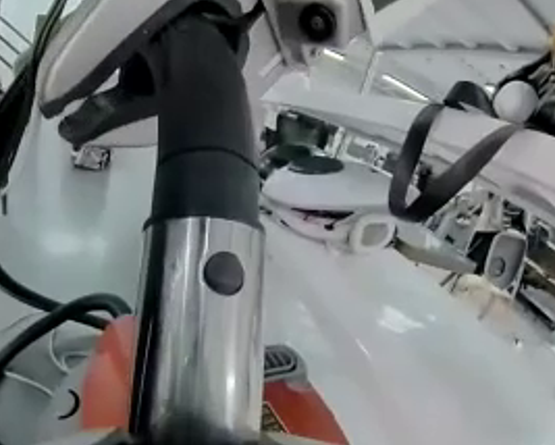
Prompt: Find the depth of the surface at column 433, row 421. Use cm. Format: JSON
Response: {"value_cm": 40.9}

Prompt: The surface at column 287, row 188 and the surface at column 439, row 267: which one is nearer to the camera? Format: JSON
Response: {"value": "surface at column 287, row 188"}

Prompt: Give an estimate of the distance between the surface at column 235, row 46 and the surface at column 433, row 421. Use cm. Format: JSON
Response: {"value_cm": 52.3}

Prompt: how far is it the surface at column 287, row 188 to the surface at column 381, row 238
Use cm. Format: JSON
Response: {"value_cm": 33.4}

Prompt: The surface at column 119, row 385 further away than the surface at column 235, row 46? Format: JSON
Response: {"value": true}

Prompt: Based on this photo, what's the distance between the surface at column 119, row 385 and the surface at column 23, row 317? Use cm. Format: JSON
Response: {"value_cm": 71.5}

